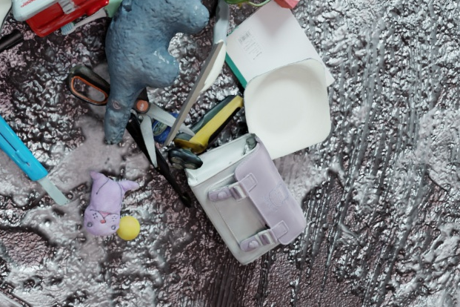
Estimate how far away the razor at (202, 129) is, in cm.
115.4
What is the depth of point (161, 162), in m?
1.138
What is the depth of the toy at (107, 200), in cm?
112.1
